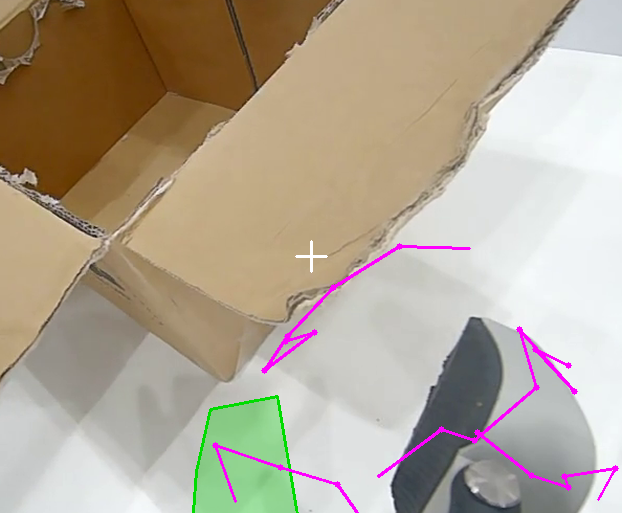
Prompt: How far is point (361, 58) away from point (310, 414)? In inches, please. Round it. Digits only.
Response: 8

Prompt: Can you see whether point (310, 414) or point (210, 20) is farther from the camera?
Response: point (210, 20)

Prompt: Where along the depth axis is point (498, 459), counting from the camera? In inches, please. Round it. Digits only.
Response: 3

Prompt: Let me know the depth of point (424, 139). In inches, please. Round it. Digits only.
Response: 8

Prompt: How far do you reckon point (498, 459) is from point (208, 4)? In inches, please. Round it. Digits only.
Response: 17

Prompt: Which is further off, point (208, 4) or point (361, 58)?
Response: point (208, 4)

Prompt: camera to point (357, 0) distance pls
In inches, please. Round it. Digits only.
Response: 11

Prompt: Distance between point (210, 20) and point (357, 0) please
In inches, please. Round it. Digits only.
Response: 9

